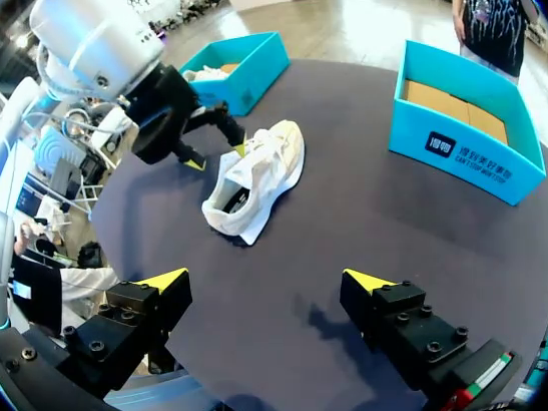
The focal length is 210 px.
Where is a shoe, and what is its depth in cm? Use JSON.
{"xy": [250, 180], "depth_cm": 36.0}
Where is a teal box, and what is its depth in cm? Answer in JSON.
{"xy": [427, 135], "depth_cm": 29.0}
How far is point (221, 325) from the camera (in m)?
0.359
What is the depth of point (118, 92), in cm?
16.4
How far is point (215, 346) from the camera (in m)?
0.342
